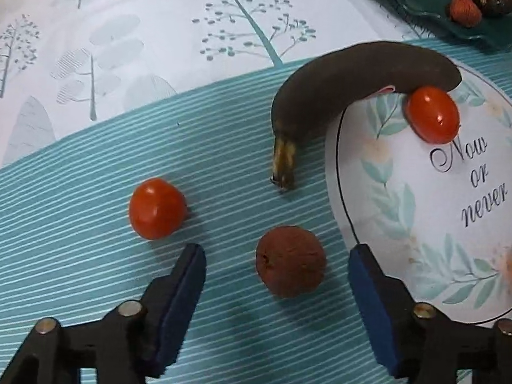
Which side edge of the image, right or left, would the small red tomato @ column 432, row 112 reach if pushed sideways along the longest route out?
Left.
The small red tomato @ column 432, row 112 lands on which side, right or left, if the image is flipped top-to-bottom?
Right.
